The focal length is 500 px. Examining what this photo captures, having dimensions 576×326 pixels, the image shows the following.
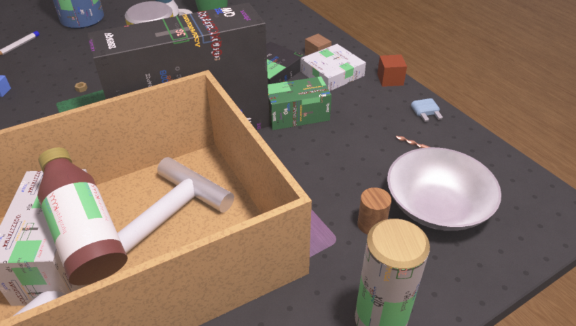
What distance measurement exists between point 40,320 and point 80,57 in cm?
61.6

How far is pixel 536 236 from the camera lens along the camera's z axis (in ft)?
1.968

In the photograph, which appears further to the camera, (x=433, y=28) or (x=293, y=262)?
(x=433, y=28)

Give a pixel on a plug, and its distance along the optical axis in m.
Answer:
(426,109), 0.762 m

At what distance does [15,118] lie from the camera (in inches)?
30.43

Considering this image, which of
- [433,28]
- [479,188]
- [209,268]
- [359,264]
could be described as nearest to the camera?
[209,268]

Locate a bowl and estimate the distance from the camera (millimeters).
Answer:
(443, 189), 652 millimeters

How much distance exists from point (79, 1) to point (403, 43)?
1540 mm

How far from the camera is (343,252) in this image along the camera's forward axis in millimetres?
585

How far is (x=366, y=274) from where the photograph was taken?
44.9 centimetres

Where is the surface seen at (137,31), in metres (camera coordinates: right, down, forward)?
(-0.186, -0.163, 0.624)

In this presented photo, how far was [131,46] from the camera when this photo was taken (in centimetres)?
59.8

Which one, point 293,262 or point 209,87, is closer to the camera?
point 293,262

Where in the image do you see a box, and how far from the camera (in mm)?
[333,66], 822 mm

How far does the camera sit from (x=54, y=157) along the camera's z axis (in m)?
0.512

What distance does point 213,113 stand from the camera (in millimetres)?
667

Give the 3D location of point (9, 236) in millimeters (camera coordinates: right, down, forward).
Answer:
(-278, 74, 504)

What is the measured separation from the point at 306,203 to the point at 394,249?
9.8 centimetres

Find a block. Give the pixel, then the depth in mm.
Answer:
[392,70], 808 mm

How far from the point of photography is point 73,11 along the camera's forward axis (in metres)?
0.946

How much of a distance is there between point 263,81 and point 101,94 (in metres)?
0.259
